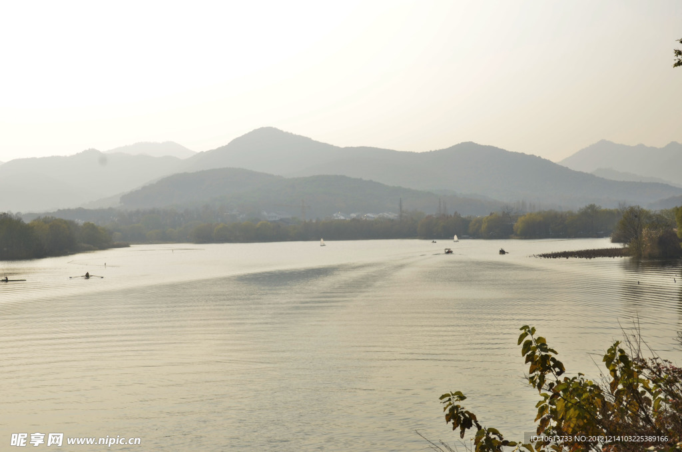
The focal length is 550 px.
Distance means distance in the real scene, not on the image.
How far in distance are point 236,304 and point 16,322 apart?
50.3ft

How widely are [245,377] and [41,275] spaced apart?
64434 mm

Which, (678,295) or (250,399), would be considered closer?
(250,399)

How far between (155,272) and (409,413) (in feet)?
227

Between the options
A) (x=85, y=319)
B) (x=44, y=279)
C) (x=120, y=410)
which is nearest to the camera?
(x=120, y=410)

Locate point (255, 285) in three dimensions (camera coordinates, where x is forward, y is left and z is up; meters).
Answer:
(61.12, 9.44, -6.50)

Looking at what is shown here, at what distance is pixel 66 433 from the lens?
51.3ft

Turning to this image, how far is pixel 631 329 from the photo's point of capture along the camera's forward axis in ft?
89.6

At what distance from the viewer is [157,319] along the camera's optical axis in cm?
3694

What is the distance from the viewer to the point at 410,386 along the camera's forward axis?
19.5m

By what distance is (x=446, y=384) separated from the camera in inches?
768

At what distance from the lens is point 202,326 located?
33844 mm

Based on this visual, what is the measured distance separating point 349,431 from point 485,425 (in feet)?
12.1

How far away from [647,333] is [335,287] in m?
33.5

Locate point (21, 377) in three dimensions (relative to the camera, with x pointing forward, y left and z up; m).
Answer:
(21.69, 12.50, -5.93)

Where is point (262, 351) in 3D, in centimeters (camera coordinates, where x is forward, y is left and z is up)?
(2595, 367, -588)

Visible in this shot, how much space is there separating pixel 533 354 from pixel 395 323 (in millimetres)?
25477

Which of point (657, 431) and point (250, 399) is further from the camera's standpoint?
point (250, 399)

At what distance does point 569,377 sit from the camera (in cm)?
1925

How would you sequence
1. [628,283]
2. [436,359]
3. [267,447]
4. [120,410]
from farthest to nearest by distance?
[628,283] > [436,359] > [120,410] > [267,447]

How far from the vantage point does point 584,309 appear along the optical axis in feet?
124

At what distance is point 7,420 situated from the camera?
55.4 feet

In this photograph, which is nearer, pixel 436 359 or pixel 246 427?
pixel 246 427
